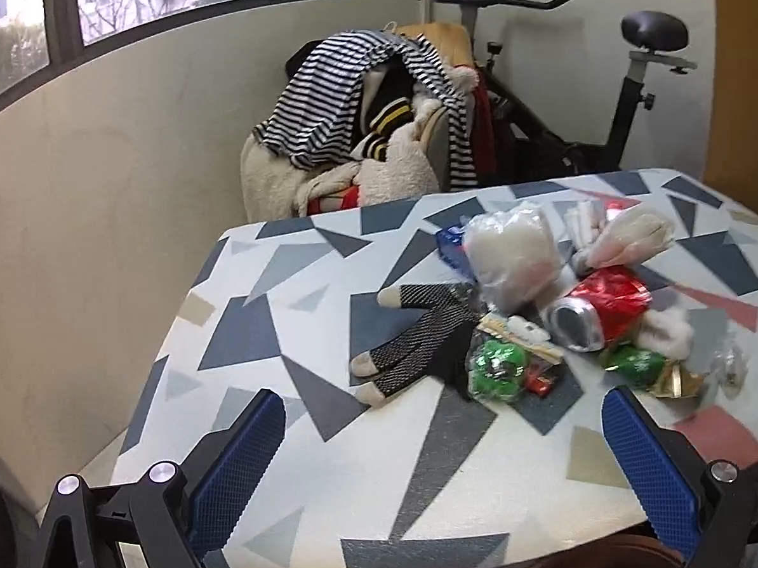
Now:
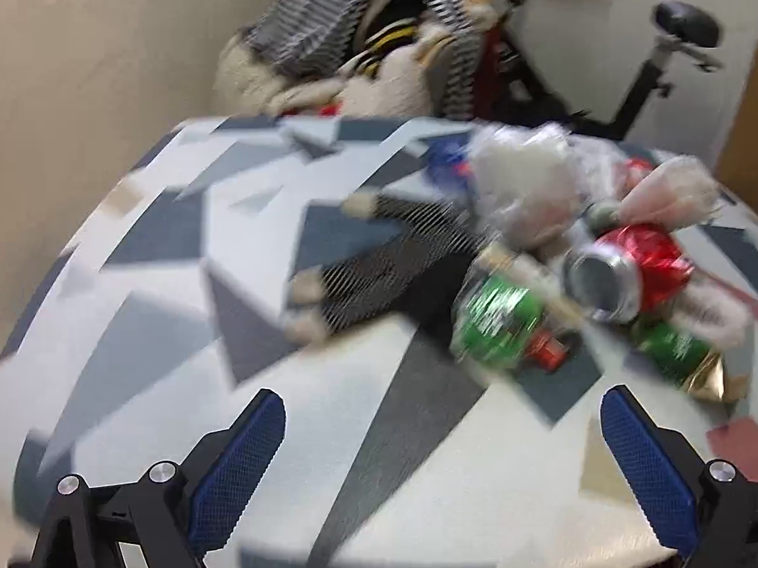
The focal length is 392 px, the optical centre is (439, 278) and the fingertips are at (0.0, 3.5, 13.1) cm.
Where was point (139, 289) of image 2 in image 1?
[235, 384]
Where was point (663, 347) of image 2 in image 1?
[628, 365]
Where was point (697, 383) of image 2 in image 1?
[661, 387]
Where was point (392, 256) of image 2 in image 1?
[419, 333]
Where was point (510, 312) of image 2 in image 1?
[502, 363]
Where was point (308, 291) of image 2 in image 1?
[365, 368]
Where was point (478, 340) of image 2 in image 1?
[485, 385]
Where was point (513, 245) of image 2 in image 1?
[507, 308]
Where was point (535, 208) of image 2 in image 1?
[519, 277]
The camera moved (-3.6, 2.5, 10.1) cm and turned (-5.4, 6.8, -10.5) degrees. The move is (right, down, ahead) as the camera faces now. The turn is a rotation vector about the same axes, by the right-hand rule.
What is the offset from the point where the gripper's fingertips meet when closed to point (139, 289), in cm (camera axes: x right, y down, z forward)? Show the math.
In image 1: (235, 384)
Lens distortion: too large to triangulate
Estimated depth: about 24.2 cm
Right of the camera: about -23.6 cm
Down from the camera: about 0.9 cm
Offset = (right, down, depth) - fingertips = (-23.6, 0.9, 24.2) - (0.0, 3.5, 13.1) = (-23.6, -2.6, 11.1) cm
If I closed now, would that point be between the fingertips? no
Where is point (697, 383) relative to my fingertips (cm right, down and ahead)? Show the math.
In image 1: (661, 387)
Lens distortion: too large to triangulate
Estimated depth: about 21.6 cm
Right of the camera: about 17.4 cm
Down from the camera: about 7.1 cm
Offset = (right, down, depth) - fingertips = (17.4, 7.1, 21.6) - (0.0, 3.5, 13.1) = (17.4, 3.6, 8.5) cm
If I closed now, would that point be between the fingertips? no
